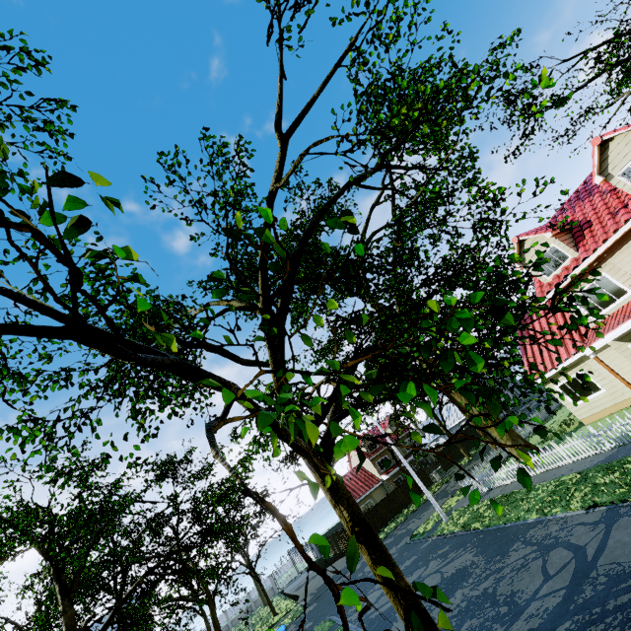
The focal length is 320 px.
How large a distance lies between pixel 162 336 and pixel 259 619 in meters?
47.9

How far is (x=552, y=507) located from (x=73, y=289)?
55.3 ft

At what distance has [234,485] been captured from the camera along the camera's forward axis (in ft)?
48.4

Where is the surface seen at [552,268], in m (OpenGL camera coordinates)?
(12.02, 2.38, -16.00)

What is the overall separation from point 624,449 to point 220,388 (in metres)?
16.8

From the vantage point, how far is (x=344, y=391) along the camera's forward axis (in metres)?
1.67

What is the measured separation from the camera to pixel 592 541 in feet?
30.1

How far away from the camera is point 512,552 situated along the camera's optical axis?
11664 mm

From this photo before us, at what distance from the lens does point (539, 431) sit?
1.93 meters

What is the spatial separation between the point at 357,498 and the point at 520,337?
42.4 meters

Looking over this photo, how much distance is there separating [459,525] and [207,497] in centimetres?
1422

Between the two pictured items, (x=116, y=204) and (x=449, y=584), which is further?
(x=449, y=584)

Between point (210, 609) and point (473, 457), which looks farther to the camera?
point (473, 457)

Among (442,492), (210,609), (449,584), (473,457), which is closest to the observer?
(449,584)

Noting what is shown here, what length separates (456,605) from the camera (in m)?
11.0

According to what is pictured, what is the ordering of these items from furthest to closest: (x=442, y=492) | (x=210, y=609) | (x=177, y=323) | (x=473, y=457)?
(x=473, y=457), (x=442, y=492), (x=210, y=609), (x=177, y=323)

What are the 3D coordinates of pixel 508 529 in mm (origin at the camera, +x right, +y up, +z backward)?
(8295, -9229, -13578)

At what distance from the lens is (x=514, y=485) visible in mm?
17578

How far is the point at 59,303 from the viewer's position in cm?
238

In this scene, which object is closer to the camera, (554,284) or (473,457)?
(554,284)

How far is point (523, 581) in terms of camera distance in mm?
9711

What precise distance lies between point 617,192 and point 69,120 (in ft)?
73.0

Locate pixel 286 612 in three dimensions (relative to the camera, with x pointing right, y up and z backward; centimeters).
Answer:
(-268, -2737, -2905)
